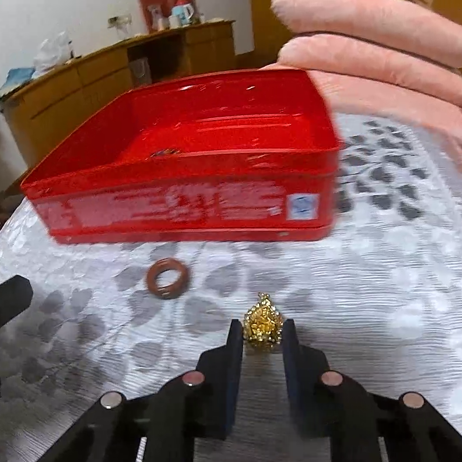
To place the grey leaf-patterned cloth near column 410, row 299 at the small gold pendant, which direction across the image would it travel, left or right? left
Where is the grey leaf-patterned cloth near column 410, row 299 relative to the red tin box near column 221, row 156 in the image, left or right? right
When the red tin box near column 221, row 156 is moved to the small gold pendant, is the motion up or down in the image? down
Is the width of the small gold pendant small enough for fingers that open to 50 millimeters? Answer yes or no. yes
